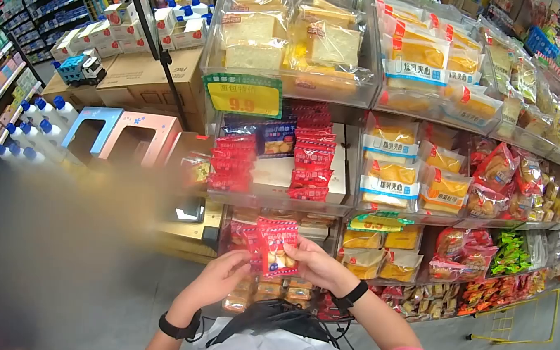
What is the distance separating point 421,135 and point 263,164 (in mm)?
370

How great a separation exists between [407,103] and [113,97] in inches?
30.12

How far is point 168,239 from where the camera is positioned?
93.6 centimetres

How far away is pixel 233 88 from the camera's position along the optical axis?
0.423 metres

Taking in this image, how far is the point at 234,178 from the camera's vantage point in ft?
1.603

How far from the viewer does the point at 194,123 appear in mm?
736

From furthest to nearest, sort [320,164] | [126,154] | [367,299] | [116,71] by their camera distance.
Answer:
1. [126,154]
2. [116,71]
3. [320,164]
4. [367,299]

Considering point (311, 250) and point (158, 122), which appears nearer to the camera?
point (311, 250)

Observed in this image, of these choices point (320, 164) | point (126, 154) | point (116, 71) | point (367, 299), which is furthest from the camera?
point (126, 154)

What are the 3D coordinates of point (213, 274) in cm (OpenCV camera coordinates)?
(-10.7, 16.5, 39.0)

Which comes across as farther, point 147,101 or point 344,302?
point 147,101

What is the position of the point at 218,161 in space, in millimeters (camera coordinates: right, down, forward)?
(-120, -26, 488)

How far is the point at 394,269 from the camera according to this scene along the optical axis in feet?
2.098

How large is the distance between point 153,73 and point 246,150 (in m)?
0.390

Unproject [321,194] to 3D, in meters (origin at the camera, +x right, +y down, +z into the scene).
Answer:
(0.079, 0.038, 0.483)

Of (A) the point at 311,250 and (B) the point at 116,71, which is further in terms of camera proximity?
(B) the point at 116,71

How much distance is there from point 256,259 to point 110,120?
583 mm

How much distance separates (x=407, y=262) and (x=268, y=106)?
1.868 feet

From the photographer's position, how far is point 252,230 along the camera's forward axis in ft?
1.534

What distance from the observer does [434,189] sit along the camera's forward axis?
1.587 feet

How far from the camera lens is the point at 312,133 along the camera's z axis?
0.533 m

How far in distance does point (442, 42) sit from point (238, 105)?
1.342 feet

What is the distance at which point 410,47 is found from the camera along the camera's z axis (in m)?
0.353
